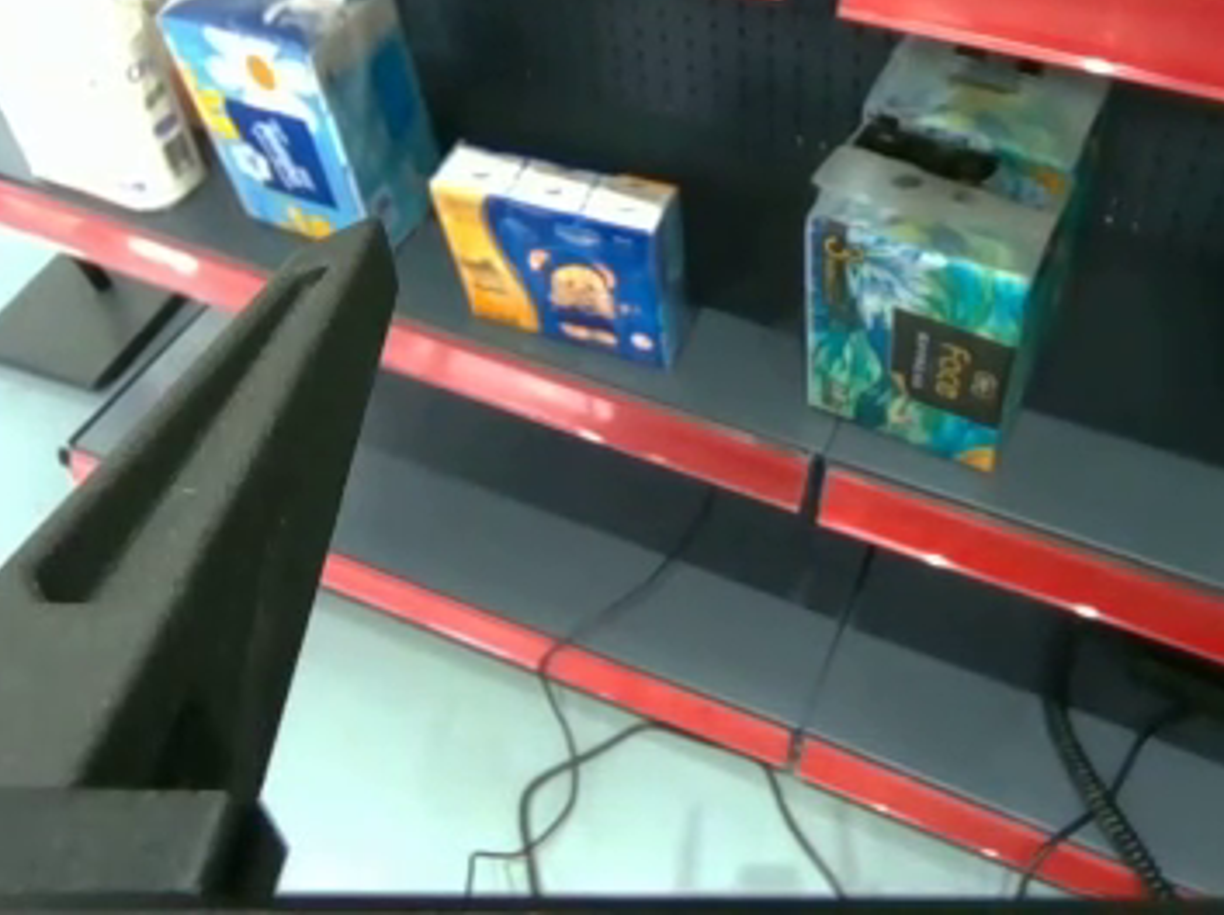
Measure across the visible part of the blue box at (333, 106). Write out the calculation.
Real size ≈ 14.9 cm
Edge pixels: (213, 142), (413, 83)
Size in the image = √((413 - 213)² + (142 - 83)²) = 209 px
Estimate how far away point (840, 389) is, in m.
0.728
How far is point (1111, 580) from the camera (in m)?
0.685
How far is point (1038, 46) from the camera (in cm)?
44.2
